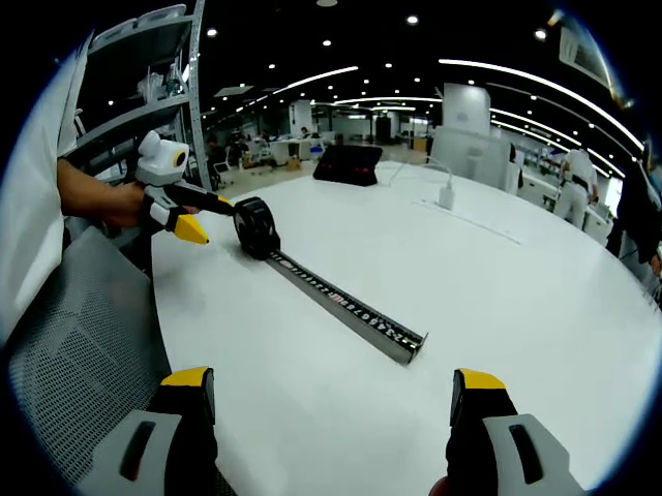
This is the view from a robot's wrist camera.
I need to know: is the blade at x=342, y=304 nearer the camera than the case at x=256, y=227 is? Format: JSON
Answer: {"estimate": true}
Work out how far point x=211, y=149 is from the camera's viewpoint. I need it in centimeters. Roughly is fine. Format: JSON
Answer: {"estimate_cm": 359}
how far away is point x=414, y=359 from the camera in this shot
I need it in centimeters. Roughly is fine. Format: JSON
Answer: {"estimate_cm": 18}
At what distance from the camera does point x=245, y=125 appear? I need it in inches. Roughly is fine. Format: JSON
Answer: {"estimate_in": 182}
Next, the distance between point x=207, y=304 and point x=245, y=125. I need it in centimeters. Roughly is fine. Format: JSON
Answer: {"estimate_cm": 614}
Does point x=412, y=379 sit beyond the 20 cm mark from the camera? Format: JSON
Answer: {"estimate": false}
